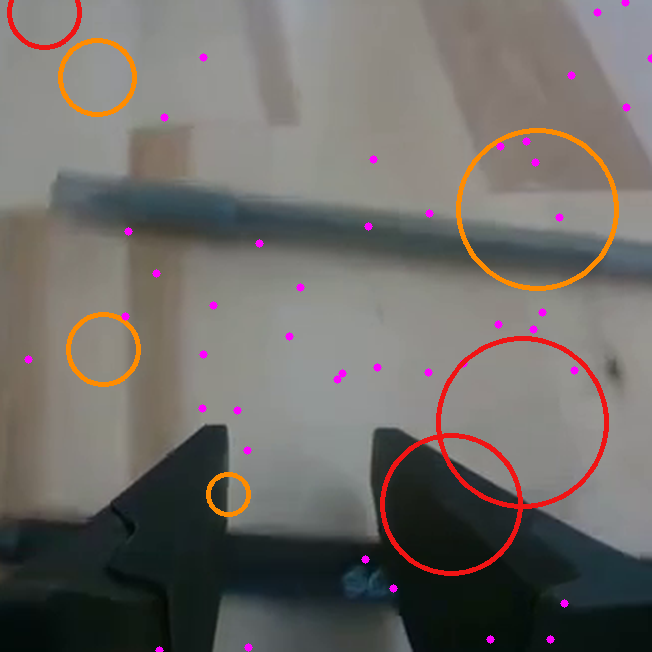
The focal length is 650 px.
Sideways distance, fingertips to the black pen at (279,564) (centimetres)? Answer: left: 0.4cm
